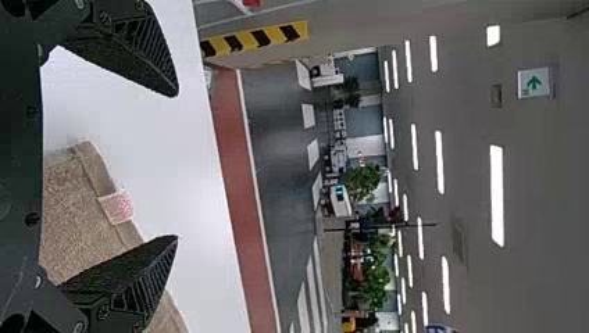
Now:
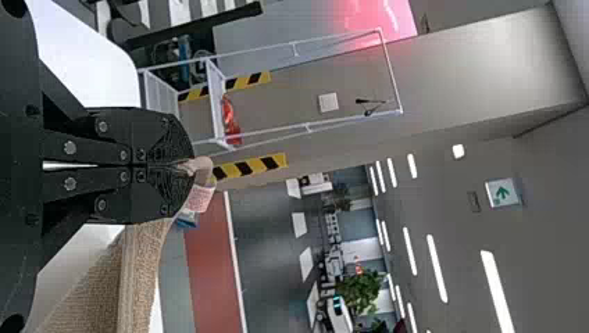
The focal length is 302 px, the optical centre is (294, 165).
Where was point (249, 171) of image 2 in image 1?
[267, 41]
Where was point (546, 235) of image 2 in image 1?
[568, 128]
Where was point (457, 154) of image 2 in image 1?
[491, 41]
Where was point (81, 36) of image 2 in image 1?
out of view
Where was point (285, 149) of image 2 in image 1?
[306, 17]
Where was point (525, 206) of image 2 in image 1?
[556, 98]
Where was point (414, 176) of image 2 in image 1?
[434, 69]
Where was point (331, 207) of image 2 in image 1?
[339, 102]
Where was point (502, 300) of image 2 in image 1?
[499, 191]
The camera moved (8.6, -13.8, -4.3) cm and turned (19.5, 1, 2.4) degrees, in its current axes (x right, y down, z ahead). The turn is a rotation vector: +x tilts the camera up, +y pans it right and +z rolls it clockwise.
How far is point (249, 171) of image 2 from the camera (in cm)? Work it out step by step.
Same point in image 1: (267, 41)
Lens distortion: small
With the camera's turn undone = (267, 41) rotated by (-19.5, -1, -2.4) degrees = (261, 151)
Parallax in y = 151 - 171 = -20 px
Pixels from centre = 151 - 165 = -14 px
Depth = (focal length × move down - pixels from centre × move ahead) / parallax = (302 × (-13.8) - (-14) × (-4.3)) / (-20) = (-4167.6 - 60.2) / (-20) = -4227.8 / (-20) = 211.4 cm
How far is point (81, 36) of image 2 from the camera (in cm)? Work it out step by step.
Same point in image 1: out of view, so can't triangulate
Depth by eye ≈ 42.7 cm
